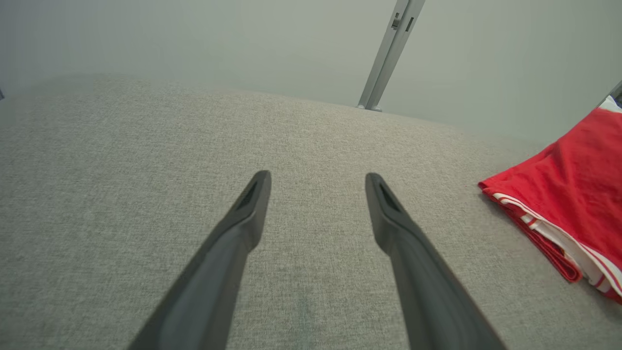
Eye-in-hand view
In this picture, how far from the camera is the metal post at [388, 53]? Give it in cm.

63.1 cm

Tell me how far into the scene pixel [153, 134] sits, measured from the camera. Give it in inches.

9.3 in

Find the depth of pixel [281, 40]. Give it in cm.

55.8 cm

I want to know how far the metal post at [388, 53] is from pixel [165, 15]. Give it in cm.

52.3 cm

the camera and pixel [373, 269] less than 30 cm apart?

yes

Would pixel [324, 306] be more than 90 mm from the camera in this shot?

yes

